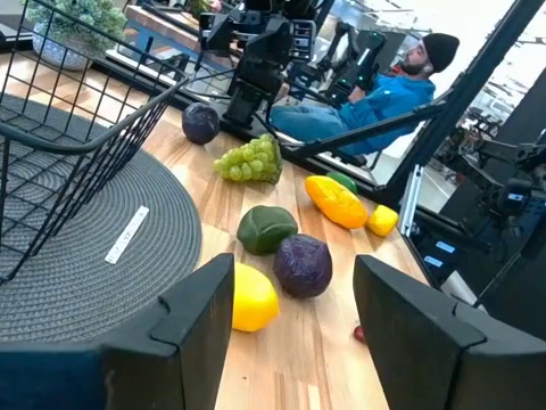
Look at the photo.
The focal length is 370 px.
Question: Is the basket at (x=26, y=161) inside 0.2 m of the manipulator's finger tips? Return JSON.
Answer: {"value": false}

